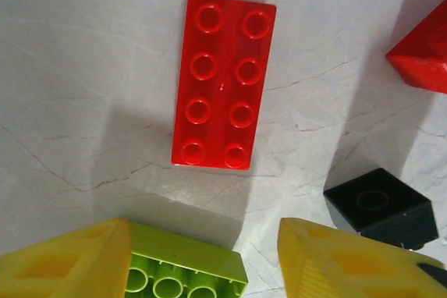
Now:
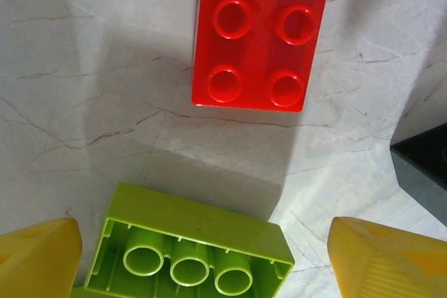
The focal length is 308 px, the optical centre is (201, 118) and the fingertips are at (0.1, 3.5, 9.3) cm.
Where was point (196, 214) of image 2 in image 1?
[174, 243]
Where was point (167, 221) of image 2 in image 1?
[151, 248]
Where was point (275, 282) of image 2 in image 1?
out of view
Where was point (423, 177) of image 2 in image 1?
[342, 218]
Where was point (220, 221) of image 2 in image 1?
[192, 249]
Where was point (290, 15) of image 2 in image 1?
[236, 109]
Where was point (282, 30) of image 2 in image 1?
[232, 119]
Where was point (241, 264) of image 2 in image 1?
[208, 283]
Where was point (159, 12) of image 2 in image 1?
[150, 95]
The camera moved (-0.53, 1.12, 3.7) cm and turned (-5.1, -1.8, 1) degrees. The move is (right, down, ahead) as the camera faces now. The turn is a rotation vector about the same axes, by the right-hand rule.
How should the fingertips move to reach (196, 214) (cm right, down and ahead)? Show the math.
In image 1: (174, 243)
Lens distortion: small
With the camera's turn undone = (174, 243) rotated by (5.1, 1.8, -1) degrees = (186, 212)
Parallax in x = 186 − 196 = -10 px
Pixels from centre = 186 − 201 = -15 px
Depth = (focal length × move right − pixels from centre × move ahead) / parallax = (308 × (-0.53) − (-15) × 3.7) / (-10) = (-163.24 − (-55.5)) / (-10) = -107.74 / (-10) = 10.8 cm
Right of the camera = (x − centre x) × depth / focal length = (196 − 201) × 10.8 / 308 = -0.2 cm
Down from the camera = (y − centre y) × depth / focal length = (214 − 118) × 10.8 / 308 = 3.4 cm
Offset = (right, down, depth) − fingertips = (-0.2, 3.4, 10.8) − (0.1, 3.5, 9.3) = (-0.3, -0.1, 1.5) cm
Is that point where the fingertips would close? maybe
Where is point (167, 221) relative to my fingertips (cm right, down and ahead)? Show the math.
In image 1: (151, 248)
Lens distortion: small
With the camera's turn undone = (151, 248) rotated by (5.1, 1.8, -1) degrees = (164, 217)
Parallax in y = 217 − 221 = -4 px, too small to triangulate
Depth by eye ≈ 10.1 cm
Right of the camera = (x − centre x) × depth / focal length = (167 − 201) × 10.1 / 308 = -1.1 cm
Down from the camera = (y − centre y) × depth / focal length = (221 − 118) × 10.1 / 308 = 3.4 cm
Offset = (right, down, depth) − fingertips = (-1.1, 3.4, 10.1) − (0.1, 3.5, 9.3) = (-1.2, -0.1, 0.8) cm
Is that point where the fingertips would close? maybe
